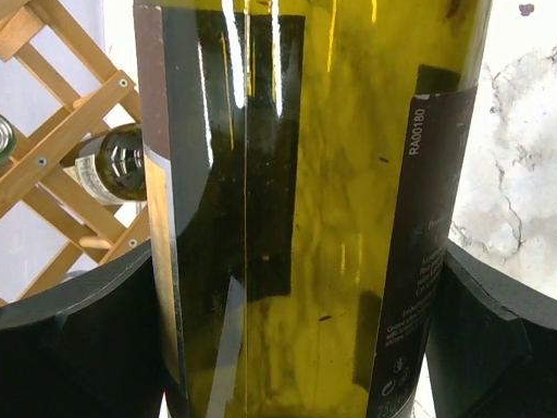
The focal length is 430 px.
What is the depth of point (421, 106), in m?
0.073
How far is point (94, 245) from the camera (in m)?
0.457
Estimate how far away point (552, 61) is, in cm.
24.2
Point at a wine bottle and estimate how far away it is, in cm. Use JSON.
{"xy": [310, 45], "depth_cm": 6.5}
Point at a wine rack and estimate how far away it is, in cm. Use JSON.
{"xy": [32, 179], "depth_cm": 33.9}
